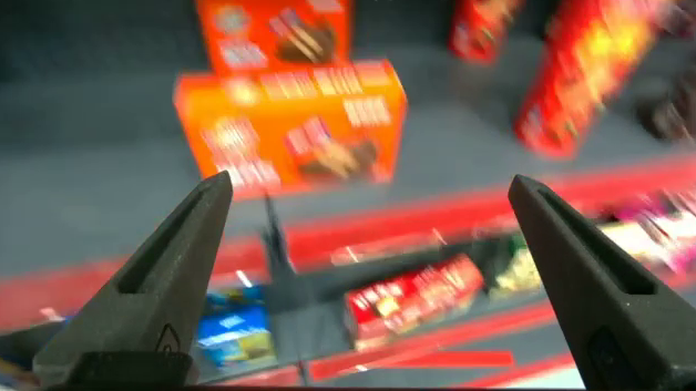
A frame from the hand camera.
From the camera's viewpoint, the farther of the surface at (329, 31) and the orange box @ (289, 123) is the surface at (329, 31).
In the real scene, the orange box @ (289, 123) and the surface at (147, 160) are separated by 181mm, point to point.
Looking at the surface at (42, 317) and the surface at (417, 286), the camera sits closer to the surface at (42, 317).
